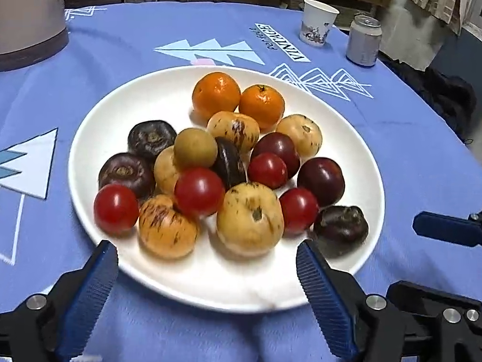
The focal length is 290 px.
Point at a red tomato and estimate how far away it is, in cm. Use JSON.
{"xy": [116, 205], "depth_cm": 16.5}
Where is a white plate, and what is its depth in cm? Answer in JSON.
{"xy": [205, 279], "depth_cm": 17.5}
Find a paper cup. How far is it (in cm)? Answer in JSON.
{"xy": [319, 16], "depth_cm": 46.8}
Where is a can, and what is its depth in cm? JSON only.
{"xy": [364, 42], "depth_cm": 44.8}
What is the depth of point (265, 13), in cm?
62.2
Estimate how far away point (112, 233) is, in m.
0.174
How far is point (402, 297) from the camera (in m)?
0.110
